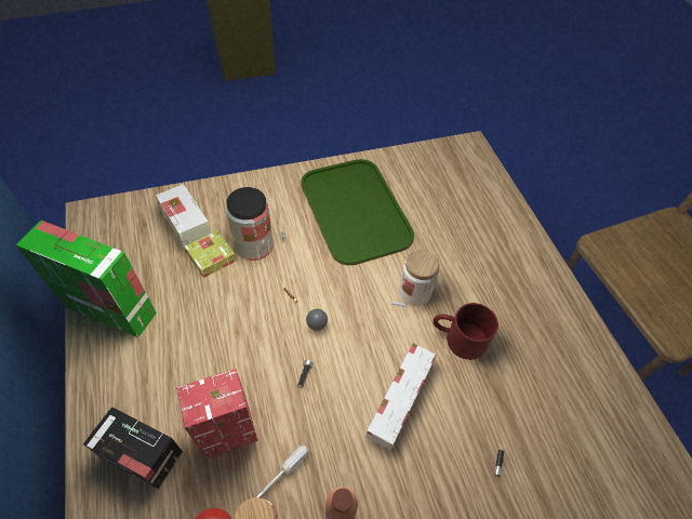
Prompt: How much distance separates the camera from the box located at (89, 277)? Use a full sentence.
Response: The box located at (89, 277) has a depth from the camera of 86.1 cm.

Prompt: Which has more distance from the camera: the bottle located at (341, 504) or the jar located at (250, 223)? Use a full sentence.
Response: From the camera's viewpoint, the farther of the jar located at (250, 223) and the bottle located at (341, 504) is the jar.

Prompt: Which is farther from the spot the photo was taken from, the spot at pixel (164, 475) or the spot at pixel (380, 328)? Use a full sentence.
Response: Of the spot at pixel (164, 475) and the spot at pixel (380, 328), the one with the larger depth is the spot at pixel (380, 328).

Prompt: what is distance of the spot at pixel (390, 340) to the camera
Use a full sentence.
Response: Relative to the camera, the spot at pixel (390, 340) sits at a depth of 102.9 cm.

